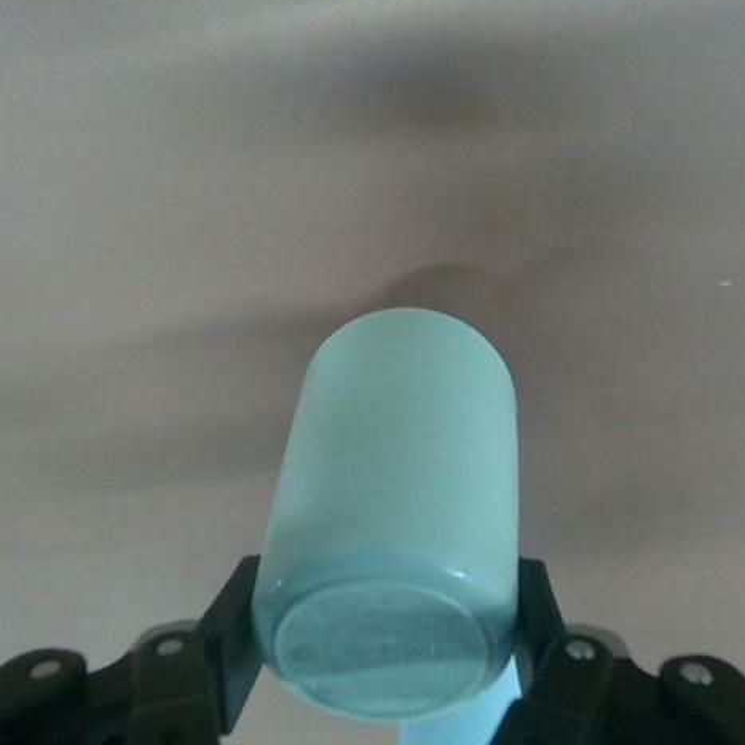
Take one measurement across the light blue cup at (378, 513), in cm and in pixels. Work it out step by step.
Real span: about 5.7 cm
Edges: (271, 510), (517, 518)
Span in pixels = sqrt((517 - 271)^2 + (518 - 510)^2) = 246 px
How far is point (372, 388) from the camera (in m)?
0.160
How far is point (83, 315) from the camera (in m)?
0.243
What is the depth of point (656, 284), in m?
0.231
